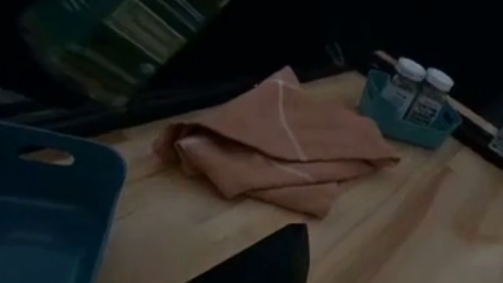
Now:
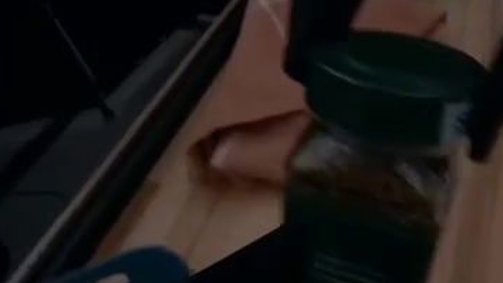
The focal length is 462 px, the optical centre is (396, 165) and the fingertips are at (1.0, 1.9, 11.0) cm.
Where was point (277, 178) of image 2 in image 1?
[221, 186]
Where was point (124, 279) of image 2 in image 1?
[71, 159]
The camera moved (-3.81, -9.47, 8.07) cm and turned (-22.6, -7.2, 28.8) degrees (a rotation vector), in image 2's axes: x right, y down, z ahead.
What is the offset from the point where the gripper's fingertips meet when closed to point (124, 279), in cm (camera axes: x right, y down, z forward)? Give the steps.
In image 1: (71, 159)
Lens distortion: small
Without the rotation = (71, 159) rotated by (22.6, 7.2, -28.8) degrees = (136, 123)
Shift in y = 123 - 279 = -156 px
Pixels from centre = 123 - 165 = -42 px
Depth = (focal length * move down - pixels from centre * move ahead) / shift = (462 * (-9.47) - (-42) * 8.07) / (-156) = (-4375.14 - (-338.94)) / (-156) = -4036.2 / (-156) = 25.9 cm
Right of the camera: about -15.4 cm
Down from the camera: about 6.5 cm
Offset = (right, down, depth) - fingertips = (-15.4, 6.5, 25.9) - (1.0, 1.9, 11.0) = (-16.4, 4.6, 14.9) cm
Would the fingertips close on that exact spot? no
